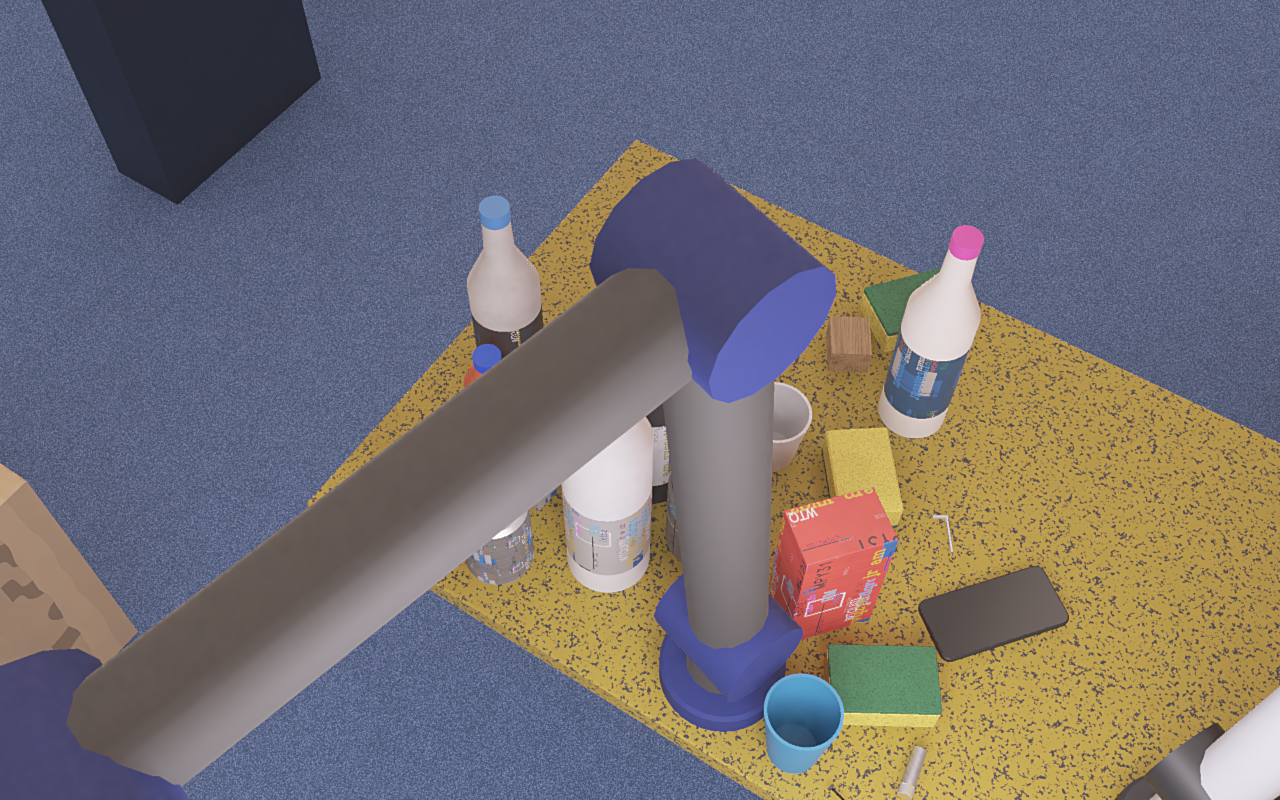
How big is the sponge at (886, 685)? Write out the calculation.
Real span ≈ 10.6 cm
Edges: (830, 684), (939, 687)
Span in pixels = √((939 − 830)² + (687 − 684)²) = 109 px
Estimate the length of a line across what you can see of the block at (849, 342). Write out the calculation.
Real span ≈ 6.4 cm
Edges: (849, 317), (849, 371)
Span in pixels = 371 − 317 = 54 px
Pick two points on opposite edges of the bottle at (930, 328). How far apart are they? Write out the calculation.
Real span ≈ 7.3 cm
Edges: (903, 319), (971, 342)
Span in pixels = √((971 − 903)² + (342 − 319)²) = 72 px
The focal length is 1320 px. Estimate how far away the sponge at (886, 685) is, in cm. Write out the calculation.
Depth = focal length × real span / span in pixels = 1320 × 10.6 / 109 = 128.4 cm
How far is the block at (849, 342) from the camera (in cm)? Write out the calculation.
Depth = focal length × real span / span in pixels = 1320 × 6.4 / 54 = 156.4 cm
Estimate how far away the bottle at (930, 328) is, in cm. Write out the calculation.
Depth = focal length × real span / span in pixels = 1320 × 7.3 / 72 = 133.8 cm
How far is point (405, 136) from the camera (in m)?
2.75
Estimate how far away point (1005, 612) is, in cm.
136.6
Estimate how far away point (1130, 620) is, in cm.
137.2
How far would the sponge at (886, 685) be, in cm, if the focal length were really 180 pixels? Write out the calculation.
Depth = focal length × real span / span in pixels = 180 × 10.6 / 109 = 17.5 cm
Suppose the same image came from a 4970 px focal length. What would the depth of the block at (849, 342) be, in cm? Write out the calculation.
Depth = focal length × real span / span in pixels = 4970 × 6.4 / 54 = 589.0 cm
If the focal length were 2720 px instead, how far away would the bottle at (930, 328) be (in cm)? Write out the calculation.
Depth = focal length × real span / span in pixels = 2720 × 7.3 / 72 = 275.8 cm
